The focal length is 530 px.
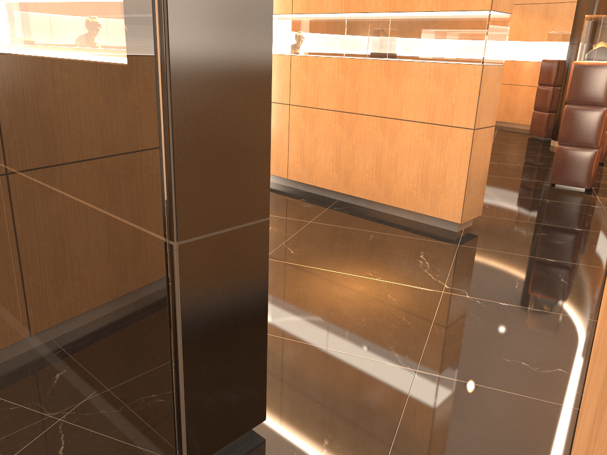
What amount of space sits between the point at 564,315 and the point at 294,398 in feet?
6.23

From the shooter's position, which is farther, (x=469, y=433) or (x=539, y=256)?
(x=539, y=256)

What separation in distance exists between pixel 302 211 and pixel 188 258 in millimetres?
3528

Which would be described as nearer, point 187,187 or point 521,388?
point 187,187

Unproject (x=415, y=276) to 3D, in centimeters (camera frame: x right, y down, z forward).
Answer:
(80, 35, 376)

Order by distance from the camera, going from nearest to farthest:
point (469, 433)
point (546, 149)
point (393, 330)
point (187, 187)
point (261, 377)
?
1. point (187, 187)
2. point (261, 377)
3. point (469, 433)
4. point (393, 330)
5. point (546, 149)

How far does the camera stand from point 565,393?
99.0 inches

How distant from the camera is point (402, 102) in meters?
4.78

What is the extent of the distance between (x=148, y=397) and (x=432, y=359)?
1.59 meters

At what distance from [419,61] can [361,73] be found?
635 millimetres

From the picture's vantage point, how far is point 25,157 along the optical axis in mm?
1185

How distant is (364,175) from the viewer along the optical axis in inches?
207

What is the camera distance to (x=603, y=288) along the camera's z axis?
3.69 metres

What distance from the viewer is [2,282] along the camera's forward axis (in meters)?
1.20

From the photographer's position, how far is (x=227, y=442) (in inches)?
79.8

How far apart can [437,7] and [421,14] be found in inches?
6.2

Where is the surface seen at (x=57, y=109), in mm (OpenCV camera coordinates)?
(-574, -276, 1228)

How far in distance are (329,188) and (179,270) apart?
4041mm

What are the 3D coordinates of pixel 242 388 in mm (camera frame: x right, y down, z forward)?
(-233, 620, 2017)

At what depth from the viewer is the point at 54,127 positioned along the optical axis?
123 centimetres

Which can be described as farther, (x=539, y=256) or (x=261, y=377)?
(x=539, y=256)

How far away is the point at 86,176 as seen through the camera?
133 centimetres

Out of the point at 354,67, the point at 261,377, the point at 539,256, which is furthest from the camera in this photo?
the point at 354,67
